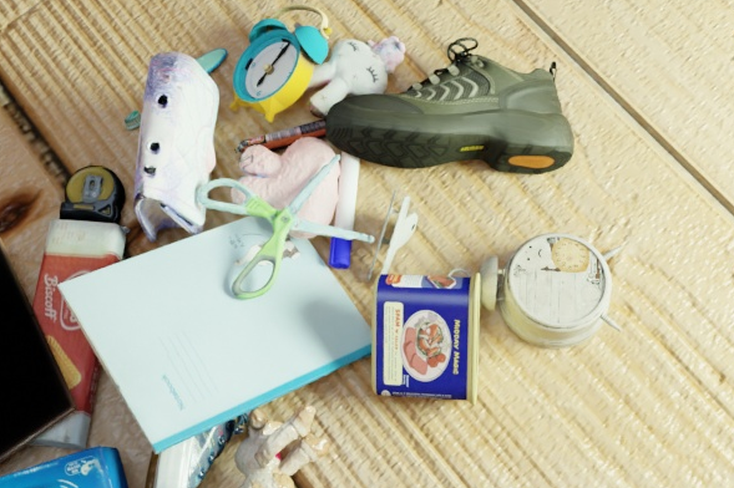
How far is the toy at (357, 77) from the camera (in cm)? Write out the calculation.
Opposite edges: (309, 86), (406, 49)
Real size ~ 10.6 cm
Size in the image = sqrt((406 - 309)**2 + (86 - 49)**2) = 104 px
Focal length ~ 1140 px
Depth = focal length * real size / size in the image = 1140 * 10.6 / 104 = 116.2 cm
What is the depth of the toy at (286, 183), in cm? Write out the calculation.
Opposite edges: (239, 180), (339, 180)
Real size ~ 9.8 cm
Size in the image = 339 - 239 = 100 px
Depth = focal length * real size / size in the image = 1140 * 9.8 / 100 = 111.7 cm
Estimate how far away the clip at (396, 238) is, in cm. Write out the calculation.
Opposite edges: (406, 194), (380, 275)
Real size ~ 8.1 cm
Size in the image = sqrt((406 - 380)**2 + (275 - 194)**2) = 85 px
Depth = focal length * real size / size in the image = 1140 * 8.1 / 85 = 108.6 cm
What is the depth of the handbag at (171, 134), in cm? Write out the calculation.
Opposite edges: (170, 52), (156, 240)
Real size ~ 18.4 cm
Size in the image = sqrt((170 - 156)**2 + (240 - 52)**2) = 189 px
Depth = focal length * real size / size in the image = 1140 * 18.4 / 189 = 111.0 cm
